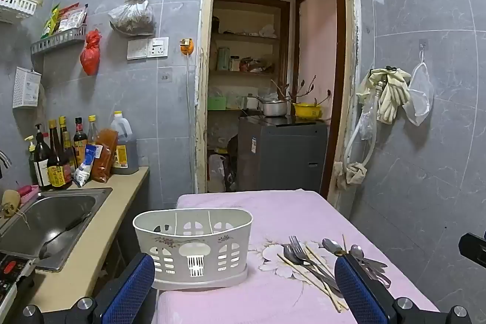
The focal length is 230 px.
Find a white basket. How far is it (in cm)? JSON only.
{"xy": [197, 248], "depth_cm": 32.5}
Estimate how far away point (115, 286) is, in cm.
7.4
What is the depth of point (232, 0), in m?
1.609
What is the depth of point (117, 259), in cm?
86.2
